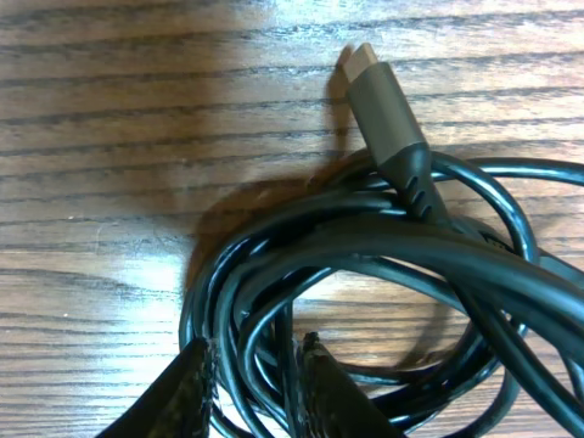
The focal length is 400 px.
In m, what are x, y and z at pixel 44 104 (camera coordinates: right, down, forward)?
(-0.056, -0.026, 0.085)

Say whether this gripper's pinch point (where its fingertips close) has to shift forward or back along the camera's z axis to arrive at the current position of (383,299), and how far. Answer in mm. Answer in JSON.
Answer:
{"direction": "forward", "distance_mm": 33}

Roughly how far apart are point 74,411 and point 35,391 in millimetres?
14

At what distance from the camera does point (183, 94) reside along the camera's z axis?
0.296 ft

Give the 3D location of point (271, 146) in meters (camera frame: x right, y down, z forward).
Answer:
(-0.005, -0.018, 0.100)

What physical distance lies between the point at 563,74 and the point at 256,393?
0.118m

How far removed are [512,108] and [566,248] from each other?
55mm

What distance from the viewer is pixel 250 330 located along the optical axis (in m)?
0.099

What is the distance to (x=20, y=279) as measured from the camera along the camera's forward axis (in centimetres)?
10.0

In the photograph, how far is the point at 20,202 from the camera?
9.2cm

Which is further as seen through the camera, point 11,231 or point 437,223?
point 11,231

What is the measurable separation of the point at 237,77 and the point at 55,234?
6.1cm

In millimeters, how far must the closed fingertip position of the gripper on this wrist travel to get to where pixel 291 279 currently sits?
21

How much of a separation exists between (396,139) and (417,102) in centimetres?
3.1

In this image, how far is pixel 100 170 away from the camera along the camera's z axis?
0.306ft

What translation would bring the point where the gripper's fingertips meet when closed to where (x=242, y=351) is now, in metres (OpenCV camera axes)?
(-0.005, 0.001, 0.007)

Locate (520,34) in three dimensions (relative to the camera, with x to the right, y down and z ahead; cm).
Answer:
(5.6, -4.5, 10.1)

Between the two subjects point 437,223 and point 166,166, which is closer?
point 437,223

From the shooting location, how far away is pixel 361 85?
0.085 meters

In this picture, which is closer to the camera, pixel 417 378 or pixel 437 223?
pixel 437 223

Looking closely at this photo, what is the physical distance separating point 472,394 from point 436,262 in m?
0.118

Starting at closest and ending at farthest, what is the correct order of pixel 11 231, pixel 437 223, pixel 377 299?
1. pixel 437 223
2. pixel 11 231
3. pixel 377 299

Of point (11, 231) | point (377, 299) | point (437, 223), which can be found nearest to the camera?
point (437, 223)

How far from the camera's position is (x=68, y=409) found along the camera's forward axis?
12.2 centimetres

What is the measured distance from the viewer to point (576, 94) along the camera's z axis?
111 millimetres

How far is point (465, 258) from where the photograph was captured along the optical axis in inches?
2.49

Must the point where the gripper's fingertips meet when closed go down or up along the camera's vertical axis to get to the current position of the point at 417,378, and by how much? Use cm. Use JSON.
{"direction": "down", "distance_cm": 2.0}
